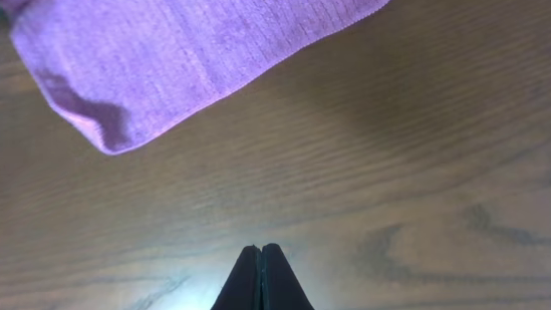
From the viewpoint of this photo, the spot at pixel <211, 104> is 25 cm away.
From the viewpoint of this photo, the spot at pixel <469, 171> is 24 cm away.
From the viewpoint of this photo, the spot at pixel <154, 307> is 24 cm away.
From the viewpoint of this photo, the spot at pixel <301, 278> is 24 cm away.
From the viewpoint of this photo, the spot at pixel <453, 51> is 24 cm away.
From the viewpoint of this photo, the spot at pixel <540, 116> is 24 cm away.
